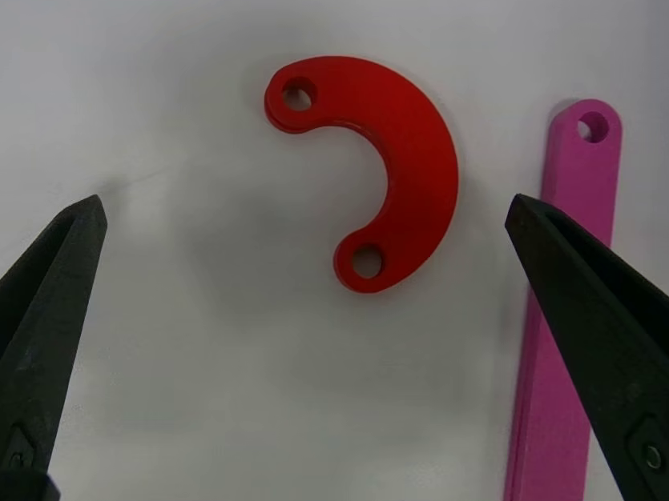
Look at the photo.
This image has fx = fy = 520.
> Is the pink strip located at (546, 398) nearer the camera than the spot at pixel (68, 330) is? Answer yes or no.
No
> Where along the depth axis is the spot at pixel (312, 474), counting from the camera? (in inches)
Around 5.7in
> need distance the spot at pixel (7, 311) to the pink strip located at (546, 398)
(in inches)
Around 5.3in
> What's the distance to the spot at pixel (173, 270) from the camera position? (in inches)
Around 5.7in
